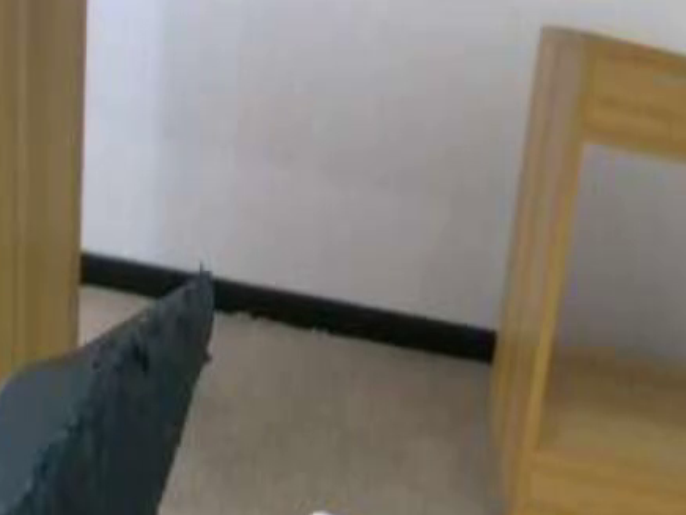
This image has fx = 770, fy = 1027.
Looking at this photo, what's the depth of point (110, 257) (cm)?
143.2 centimeters from the camera.

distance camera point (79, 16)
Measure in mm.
The depth is 1075 millimeters.

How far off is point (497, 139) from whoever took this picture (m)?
Point (497, 139) sits about 1.322 meters away.

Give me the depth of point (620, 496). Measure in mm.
Approximately 896 millimeters.

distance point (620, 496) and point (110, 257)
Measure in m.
I'd say 0.943 meters.

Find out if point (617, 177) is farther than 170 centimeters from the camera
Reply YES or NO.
NO

